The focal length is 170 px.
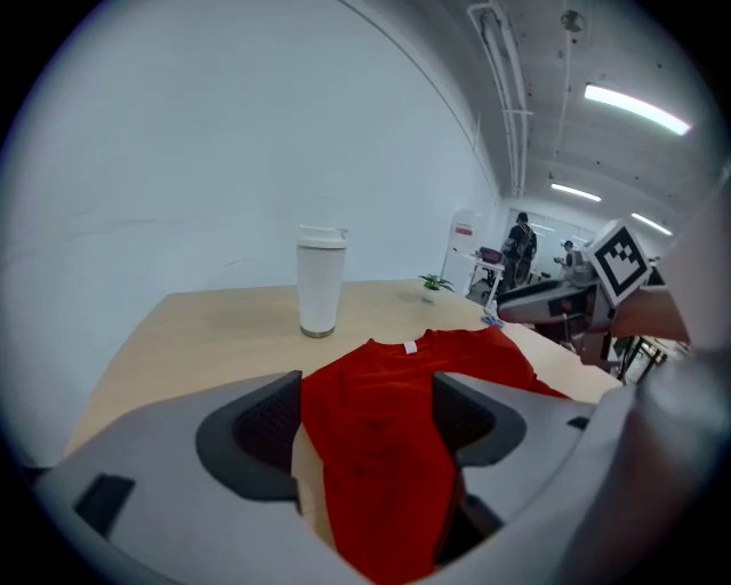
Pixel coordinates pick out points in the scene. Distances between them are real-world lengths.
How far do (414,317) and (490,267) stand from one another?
2.647 m

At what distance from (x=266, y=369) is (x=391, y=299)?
15.22 inches

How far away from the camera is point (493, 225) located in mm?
3535

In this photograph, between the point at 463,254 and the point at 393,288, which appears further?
the point at 463,254

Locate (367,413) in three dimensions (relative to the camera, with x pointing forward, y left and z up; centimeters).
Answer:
(17.2, 0.1, -13.9)

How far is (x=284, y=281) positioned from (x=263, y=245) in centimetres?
16.0

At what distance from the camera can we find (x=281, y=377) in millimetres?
74

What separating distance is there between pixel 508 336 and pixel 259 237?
810mm

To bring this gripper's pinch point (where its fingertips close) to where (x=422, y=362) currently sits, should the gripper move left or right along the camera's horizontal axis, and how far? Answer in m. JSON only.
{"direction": "right", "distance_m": 0.081}

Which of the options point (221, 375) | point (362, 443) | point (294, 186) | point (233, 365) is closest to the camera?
point (362, 443)

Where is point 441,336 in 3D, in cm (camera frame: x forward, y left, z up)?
(33.0, -14.9, -9.2)

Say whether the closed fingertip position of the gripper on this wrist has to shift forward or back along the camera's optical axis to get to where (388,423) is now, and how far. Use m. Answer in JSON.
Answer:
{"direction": "forward", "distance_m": 0.054}

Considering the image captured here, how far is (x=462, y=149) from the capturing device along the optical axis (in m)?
1.300

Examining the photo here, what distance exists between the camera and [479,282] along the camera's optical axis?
3973mm

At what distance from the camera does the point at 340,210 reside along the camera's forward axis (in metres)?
0.691

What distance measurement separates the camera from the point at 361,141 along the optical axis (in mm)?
616

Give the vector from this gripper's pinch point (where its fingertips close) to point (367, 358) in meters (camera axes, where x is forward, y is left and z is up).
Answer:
(0.145, 0.009, -0.050)

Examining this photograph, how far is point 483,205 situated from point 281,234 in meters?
3.127

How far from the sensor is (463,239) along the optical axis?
1.608 meters

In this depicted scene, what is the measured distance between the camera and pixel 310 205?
23.12 inches

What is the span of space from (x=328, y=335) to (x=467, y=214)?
1.840 meters

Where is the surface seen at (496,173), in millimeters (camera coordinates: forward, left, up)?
(2557, -2553, 2364)

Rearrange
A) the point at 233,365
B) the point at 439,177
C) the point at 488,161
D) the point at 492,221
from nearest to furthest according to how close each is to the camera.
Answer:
the point at 233,365
the point at 439,177
the point at 488,161
the point at 492,221

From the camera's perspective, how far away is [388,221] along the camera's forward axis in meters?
0.933

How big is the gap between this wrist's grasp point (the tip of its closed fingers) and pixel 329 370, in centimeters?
13.4

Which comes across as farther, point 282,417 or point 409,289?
point 409,289

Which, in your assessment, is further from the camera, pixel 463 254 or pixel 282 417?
pixel 463 254
